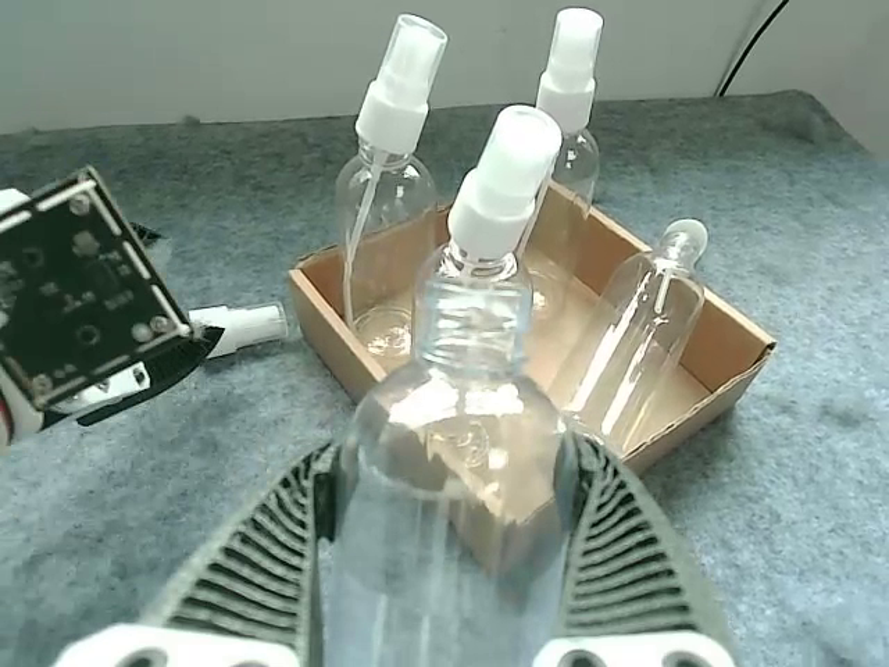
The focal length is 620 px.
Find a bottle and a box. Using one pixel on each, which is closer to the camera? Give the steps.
Bottle: pixel (384, 186), depth ≈ 23.8 cm
Box: pixel (729, 348), depth ≈ 28.6 cm
Compare the depths: 23.8 < 28.6
Answer: bottle
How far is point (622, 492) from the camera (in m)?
0.106
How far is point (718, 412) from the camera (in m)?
0.289
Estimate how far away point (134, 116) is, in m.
0.428
